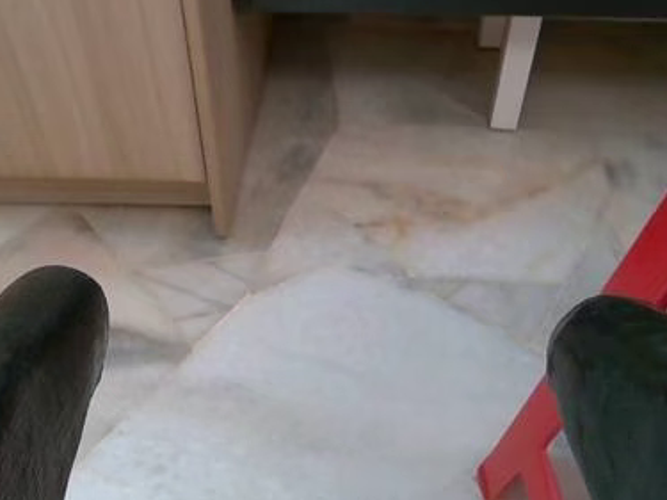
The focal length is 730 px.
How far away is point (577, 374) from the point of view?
0.096 meters

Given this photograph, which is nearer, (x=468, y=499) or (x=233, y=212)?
(x=468, y=499)

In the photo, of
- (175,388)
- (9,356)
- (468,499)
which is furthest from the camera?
(175,388)

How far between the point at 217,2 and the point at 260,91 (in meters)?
0.316

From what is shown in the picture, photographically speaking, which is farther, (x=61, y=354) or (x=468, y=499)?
(x=468, y=499)

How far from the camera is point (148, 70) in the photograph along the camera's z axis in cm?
74.3

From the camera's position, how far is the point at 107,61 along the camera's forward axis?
2.422 feet

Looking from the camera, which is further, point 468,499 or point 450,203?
point 450,203

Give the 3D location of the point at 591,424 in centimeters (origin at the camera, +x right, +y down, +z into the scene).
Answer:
(3.2, 2.2, 9.1)

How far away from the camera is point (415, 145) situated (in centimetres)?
103.7

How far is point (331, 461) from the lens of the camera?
684 mm

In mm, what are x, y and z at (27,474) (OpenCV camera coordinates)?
(-31, 23, 70)

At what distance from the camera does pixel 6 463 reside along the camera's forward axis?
0.064 metres

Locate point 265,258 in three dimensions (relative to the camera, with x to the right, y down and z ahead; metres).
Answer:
(-0.083, 0.011, 0.877)

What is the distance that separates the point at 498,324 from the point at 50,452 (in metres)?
0.762

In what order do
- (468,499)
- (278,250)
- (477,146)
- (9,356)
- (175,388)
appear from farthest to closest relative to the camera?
(477,146) > (278,250) > (175,388) > (468,499) > (9,356)

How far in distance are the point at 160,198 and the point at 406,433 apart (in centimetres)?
42.0

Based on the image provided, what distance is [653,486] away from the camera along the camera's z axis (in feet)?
0.253

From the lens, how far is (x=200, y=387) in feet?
2.436

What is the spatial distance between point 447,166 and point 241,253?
314 millimetres

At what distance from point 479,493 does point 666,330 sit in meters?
0.619

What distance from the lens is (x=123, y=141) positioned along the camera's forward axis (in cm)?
80.7

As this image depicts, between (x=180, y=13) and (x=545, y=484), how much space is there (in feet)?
1.736
